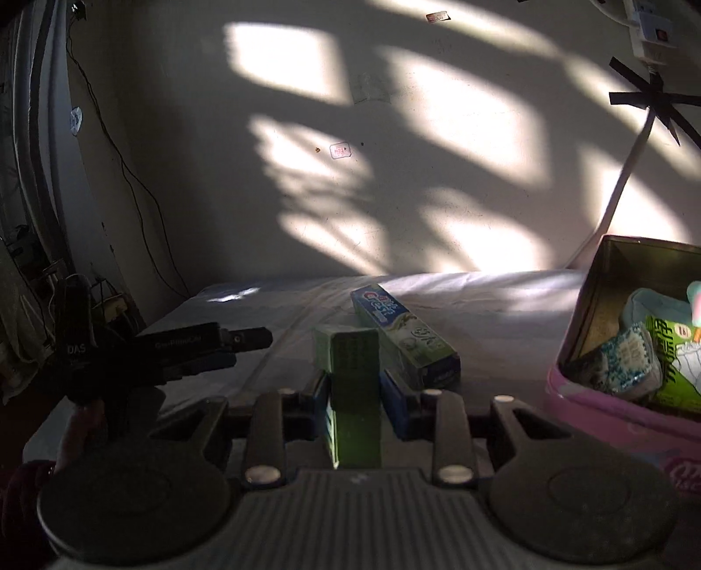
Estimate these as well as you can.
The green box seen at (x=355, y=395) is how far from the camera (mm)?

about 127 mm

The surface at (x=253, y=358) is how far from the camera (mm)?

about 394 mm

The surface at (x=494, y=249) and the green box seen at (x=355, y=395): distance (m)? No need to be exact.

about 0.41 m

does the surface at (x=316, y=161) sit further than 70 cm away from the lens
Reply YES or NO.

NO

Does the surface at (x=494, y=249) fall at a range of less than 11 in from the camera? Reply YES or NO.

NO

